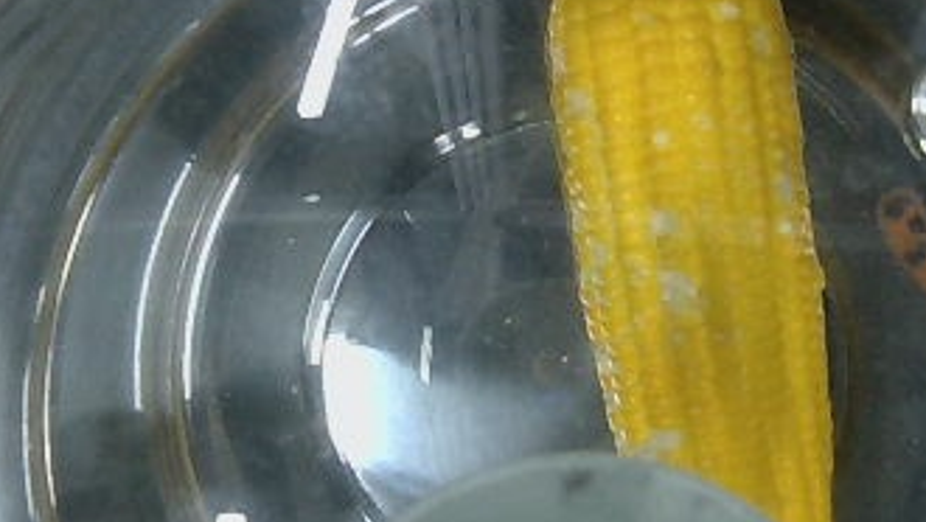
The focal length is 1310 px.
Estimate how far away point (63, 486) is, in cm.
22.6
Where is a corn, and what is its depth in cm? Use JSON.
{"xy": [674, 54], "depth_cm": 25.3}
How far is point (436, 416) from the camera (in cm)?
29.3
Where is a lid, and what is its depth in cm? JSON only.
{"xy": [200, 251], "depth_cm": 23.9}
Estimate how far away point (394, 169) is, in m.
0.262
